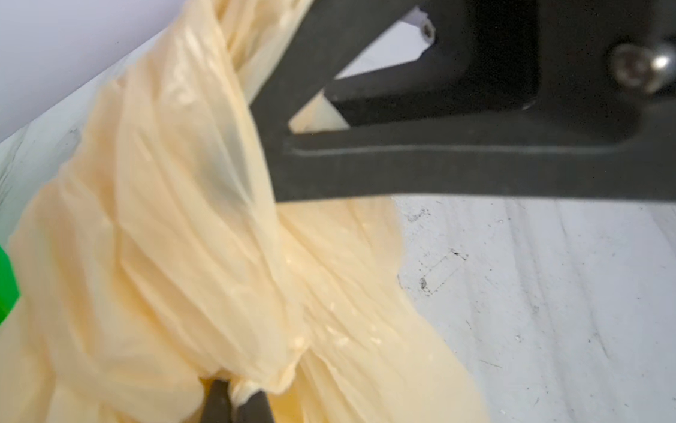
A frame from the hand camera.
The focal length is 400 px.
Compute the depth of the surface at [238, 119] in camera coordinates. Round it. 2 in.
What is the depth value of the surface at [187, 27]? Round it. 2 in.
which one is more distant the surface at [294, 405] or the surface at [634, 404] The surface at [634, 404].
I'd like the distance from the camera to the surface at [565, 374]. Round it. 13 in.
So which is further, the surface at [22, 72] or the surface at [217, 128]? The surface at [22, 72].
